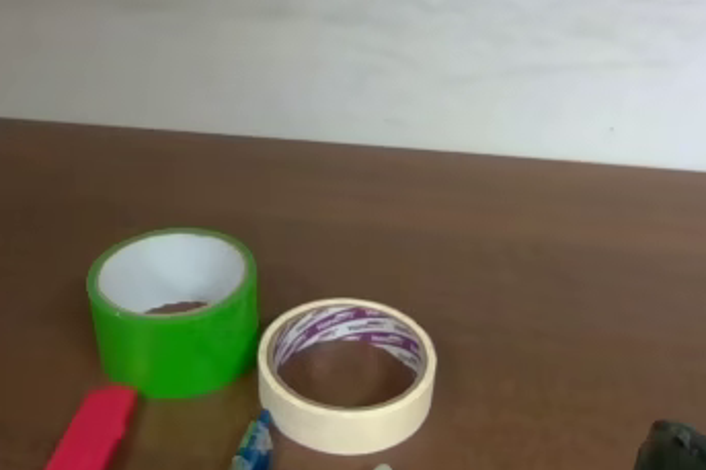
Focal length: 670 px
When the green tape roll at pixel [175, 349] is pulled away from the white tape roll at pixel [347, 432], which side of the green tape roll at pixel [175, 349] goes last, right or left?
right
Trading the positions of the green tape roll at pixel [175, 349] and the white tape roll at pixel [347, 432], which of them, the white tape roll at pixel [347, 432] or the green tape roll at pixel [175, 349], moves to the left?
the white tape roll
